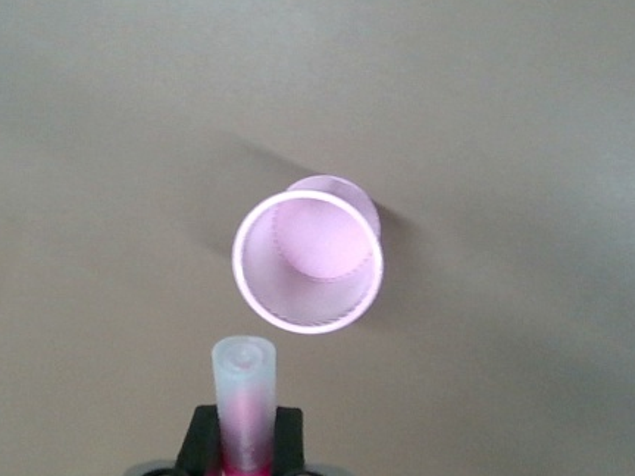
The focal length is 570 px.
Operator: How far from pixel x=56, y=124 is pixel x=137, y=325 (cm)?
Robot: 17.7
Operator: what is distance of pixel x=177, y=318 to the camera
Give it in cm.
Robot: 46.9
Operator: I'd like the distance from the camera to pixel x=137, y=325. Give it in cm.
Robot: 47.5
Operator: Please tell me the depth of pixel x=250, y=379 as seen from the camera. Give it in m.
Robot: 0.136
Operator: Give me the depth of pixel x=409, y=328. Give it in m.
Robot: 0.444
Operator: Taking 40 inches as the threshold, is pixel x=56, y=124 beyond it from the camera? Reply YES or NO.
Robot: NO
